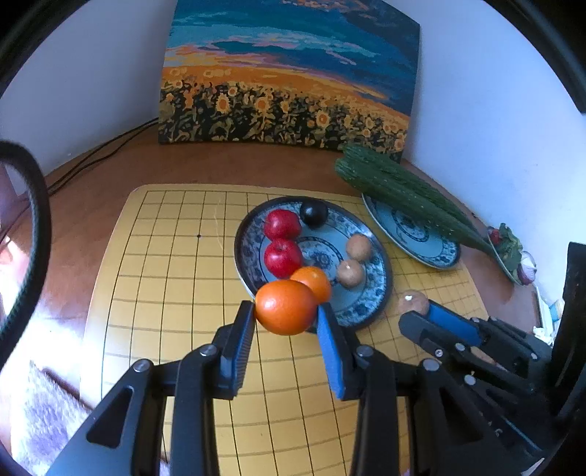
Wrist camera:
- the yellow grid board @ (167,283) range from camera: 15.9cm.
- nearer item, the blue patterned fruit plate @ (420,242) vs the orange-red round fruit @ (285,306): The orange-red round fruit.
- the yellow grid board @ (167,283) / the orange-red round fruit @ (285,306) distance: 10.6cm.
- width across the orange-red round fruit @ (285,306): 3.2cm.
